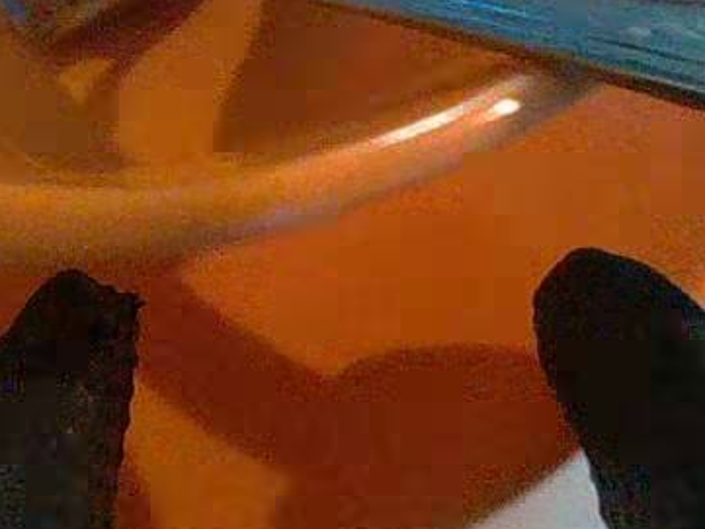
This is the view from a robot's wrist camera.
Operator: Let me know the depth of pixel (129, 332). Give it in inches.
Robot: Depth: 3.5 inches.
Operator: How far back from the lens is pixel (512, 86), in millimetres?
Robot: Around 65 millimetres.
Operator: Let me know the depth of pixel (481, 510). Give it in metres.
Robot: Close to 0.097 metres.
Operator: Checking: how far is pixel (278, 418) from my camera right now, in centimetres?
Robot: Around 11.1 centimetres.
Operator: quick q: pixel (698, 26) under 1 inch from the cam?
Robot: no
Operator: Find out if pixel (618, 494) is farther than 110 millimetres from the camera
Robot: no
